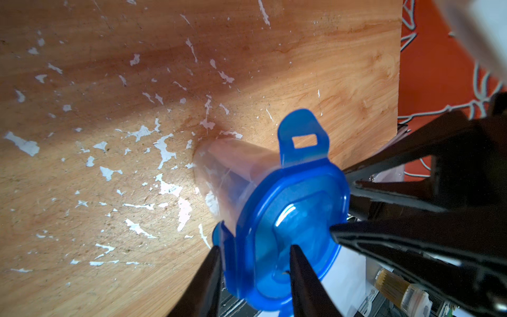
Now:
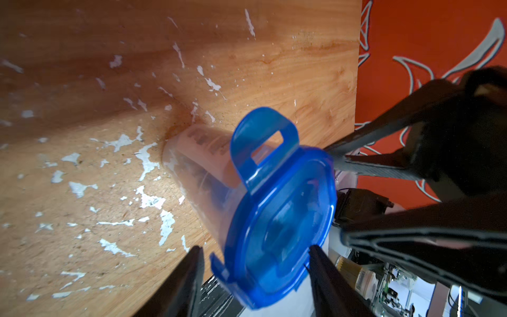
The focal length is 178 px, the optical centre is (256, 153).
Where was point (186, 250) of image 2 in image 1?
[204, 239]
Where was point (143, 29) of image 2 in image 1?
[158, 28]
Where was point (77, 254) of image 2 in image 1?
[107, 230]
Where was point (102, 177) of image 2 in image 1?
[126, 163]
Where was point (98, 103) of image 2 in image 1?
[121, 98]
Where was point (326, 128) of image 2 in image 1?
[359, 121]
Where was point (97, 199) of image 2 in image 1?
[123, 183]
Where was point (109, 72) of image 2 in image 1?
[130, 70]
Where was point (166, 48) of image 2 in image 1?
[180, 44]
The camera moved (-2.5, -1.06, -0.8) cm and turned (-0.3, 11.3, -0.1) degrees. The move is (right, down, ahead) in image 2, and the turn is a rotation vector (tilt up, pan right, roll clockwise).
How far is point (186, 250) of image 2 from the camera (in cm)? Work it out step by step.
Same point in image 1: (204, 239)
Lens distortion: small, but non-square pixels can throw off triangulation
Depth: about 22.1 cm
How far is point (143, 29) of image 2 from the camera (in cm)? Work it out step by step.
Same point in image 1: (158, 28)
Lens distortion: small, but non-square pixels can throw off triangulation
Depth: about 15.1 cm
